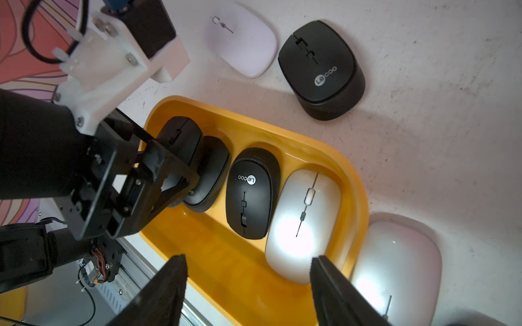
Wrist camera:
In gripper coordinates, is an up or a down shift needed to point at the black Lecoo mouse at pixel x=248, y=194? down
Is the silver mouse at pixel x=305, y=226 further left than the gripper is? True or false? false
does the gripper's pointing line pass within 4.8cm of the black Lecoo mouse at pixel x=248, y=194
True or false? true
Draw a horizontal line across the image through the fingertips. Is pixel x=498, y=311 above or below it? below
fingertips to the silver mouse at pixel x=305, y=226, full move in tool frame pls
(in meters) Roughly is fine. right by 0.05 / down by 0.04 / forward by 0.07
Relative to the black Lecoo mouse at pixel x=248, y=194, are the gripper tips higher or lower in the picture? lower
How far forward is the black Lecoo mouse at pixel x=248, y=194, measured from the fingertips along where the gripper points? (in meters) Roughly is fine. 0.10
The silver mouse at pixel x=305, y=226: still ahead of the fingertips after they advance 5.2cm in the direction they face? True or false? true
